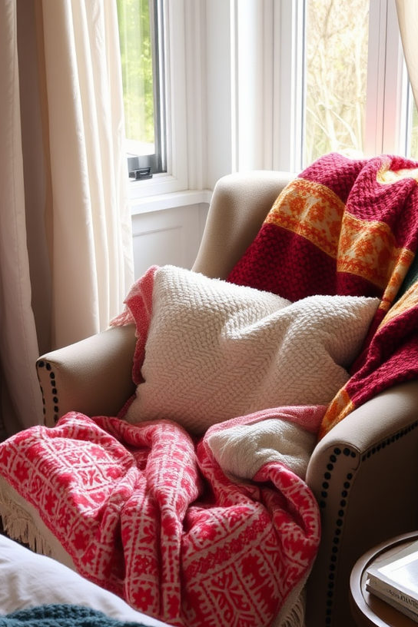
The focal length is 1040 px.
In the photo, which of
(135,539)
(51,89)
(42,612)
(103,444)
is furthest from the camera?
(51,89)

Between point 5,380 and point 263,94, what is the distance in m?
1.24

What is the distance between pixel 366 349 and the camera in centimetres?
234

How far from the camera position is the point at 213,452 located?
2200 mm

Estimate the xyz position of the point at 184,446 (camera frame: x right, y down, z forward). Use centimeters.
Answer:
(-5, 29, 229)

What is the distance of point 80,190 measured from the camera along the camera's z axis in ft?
9.55

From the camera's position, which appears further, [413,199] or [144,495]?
[413,199]

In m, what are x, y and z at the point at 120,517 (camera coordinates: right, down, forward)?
(-0.17, 0.40, 2.03)

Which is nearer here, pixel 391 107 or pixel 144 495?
pixel 144 495

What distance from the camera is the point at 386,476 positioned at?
2.05 m

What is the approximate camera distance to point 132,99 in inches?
134

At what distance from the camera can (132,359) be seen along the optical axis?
261 cm

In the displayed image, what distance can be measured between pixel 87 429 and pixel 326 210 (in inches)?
32.1

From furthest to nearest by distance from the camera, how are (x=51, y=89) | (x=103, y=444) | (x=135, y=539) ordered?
(x=51, y=89) > (x=103, y=444) > (x=135, y=539)

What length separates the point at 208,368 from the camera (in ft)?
7.98

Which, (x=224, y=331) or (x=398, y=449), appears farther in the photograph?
(x=224, y=331)

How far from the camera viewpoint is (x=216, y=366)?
2.42 m

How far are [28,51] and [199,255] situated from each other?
787mm

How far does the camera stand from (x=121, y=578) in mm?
2036

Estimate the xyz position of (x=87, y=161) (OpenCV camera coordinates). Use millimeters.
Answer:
(-345, -431, 2949)

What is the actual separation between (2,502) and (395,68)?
5.36 ft

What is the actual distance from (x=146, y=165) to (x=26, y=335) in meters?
0.83

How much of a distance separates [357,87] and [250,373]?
1144 mm
